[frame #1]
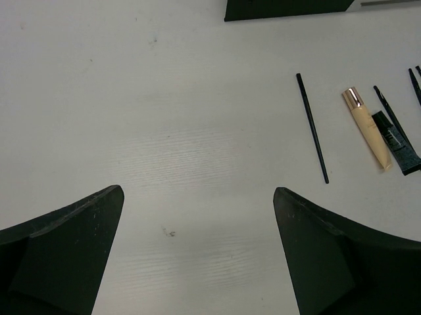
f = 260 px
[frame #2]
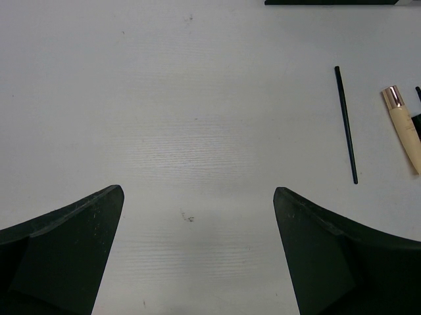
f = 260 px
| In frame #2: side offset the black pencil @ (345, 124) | right: 189 mm |
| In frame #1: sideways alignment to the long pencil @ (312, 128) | right: 151 mm |
